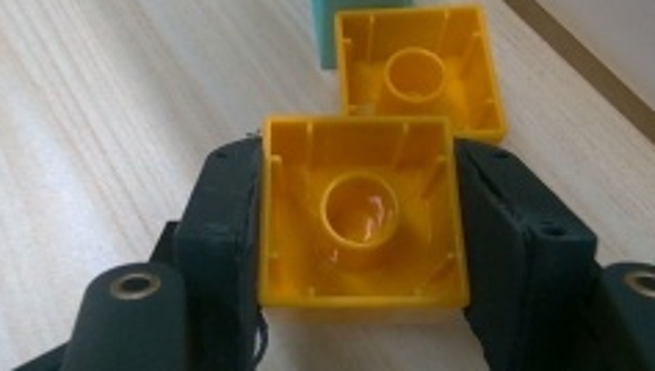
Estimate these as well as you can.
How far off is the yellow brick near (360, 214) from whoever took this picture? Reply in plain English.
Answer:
The camera sees the yellow brick near (360, 214) at a depth of 9.9 cm.
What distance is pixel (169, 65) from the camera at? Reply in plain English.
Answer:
As far as I can tell, pixel (169, 65) is 14.9 cm from the camera.
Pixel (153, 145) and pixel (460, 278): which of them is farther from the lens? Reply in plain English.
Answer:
Measured from the camera, the farther of pixel (153, 145) and pixel (460, 278) is pixel (153, 145).
